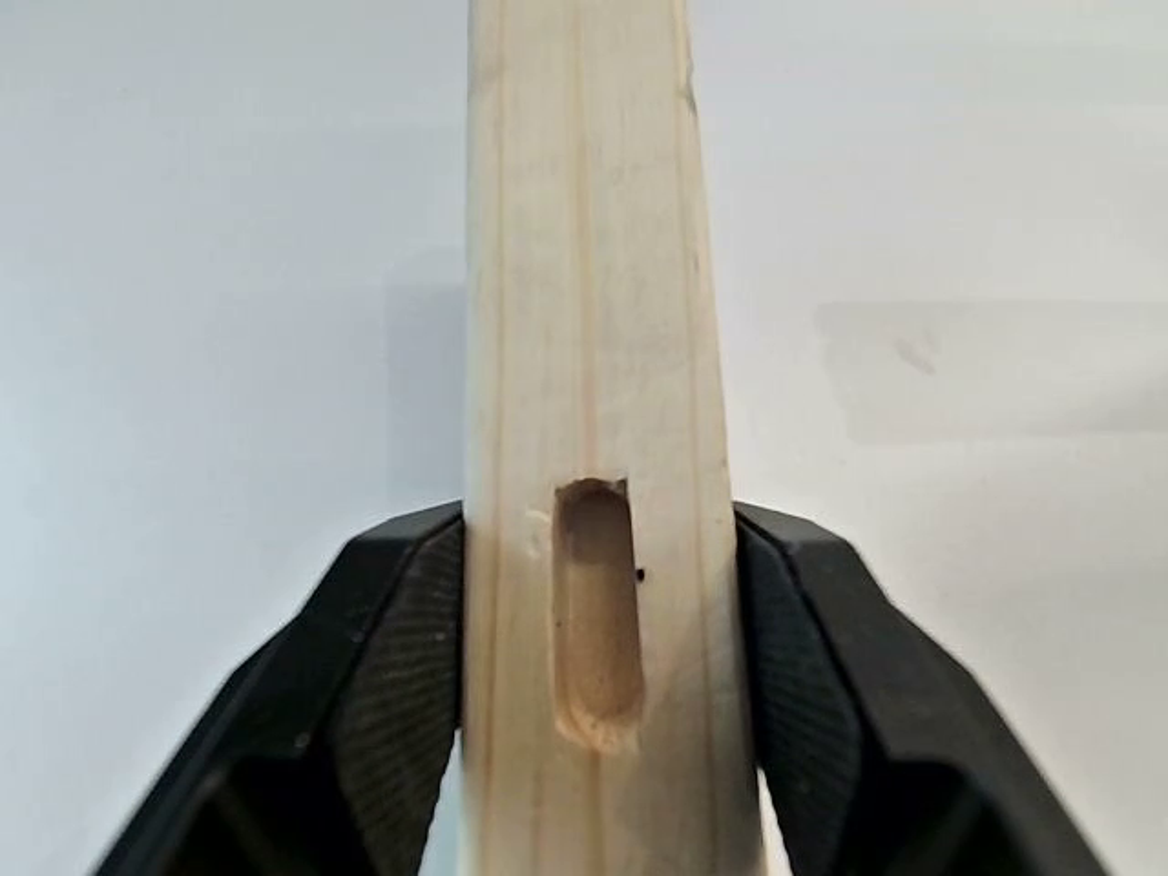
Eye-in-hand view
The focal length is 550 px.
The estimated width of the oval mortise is 0.012 metres.
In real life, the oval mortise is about 0.038 metres long.
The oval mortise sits 0.080 metres from the camera.
